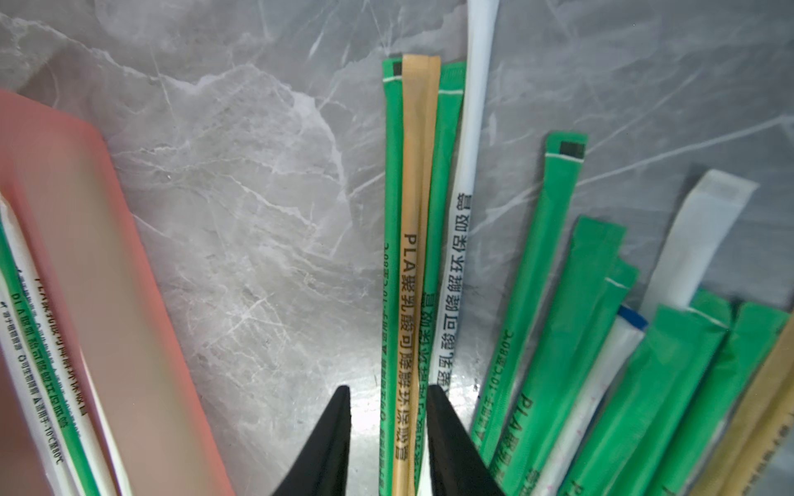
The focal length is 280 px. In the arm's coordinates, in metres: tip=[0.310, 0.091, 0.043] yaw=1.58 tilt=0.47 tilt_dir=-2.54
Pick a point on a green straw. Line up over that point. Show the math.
Green straw: pixel (563, 143)
Spot straight below the gripper: (407, 365)
Offset right in the image ≈ 0.056 m
Offset up in the image ≈ 0.083 m
Image right, in the arm's axes = (cos(yaw), sin(yaw)) = (cos(1.58), sin(1.58)) = (-0.009, 1.000)
Image up, in the arm's axes = (-sin(yaw), cos(yaw)) = (-1.000, -0.009)
Move = offset right × image right + offset up × image up = 0.056 × (-0.009, 1.000) + 0.083 × (-1.000, -0.009) = (-0.084, 0.055) m
New position = tip + move = (0.310, 0.091) + (-0.084, 0.055) = (0.226, 0.146) m
Length of the move = √((-0.084)² + 0.055²) = 0.100 m
Lined up already (within 0.02 m)? 0.100 ≥ 0.02, so no
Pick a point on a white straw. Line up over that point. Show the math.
White straw: pixel (478, 76)
Spot straight below the gripper: (407, 365)
Offset right in the image ≈ 0.025 m
Offset up in the image ≈ 0.110 m
Image right, in the arm's axes = (cos(yaw), sin(yaw)) = (cos(1.58), sin(1.58)) = (-0.009, 1.000)
Image up, in the arm's axes = (-sin(yaw), cos(yaw)) = (-1.000, -0.009)
Move = offset right × image right + offset up × image up = 0.025 × (-0.009, 1.000) + 0.110 × (-1.000, -0.009) = (-0.110, 0.024) m
New position = tip + move = (0.310, 0.091) + (-0.110, 0.024) = (0.200, 0.115) m
Length of the move = √((-0.110)² + 0.024²) = 0.113 m
Lined up already (within 0.02 m)? 0.113 ≥ 0.02, so no
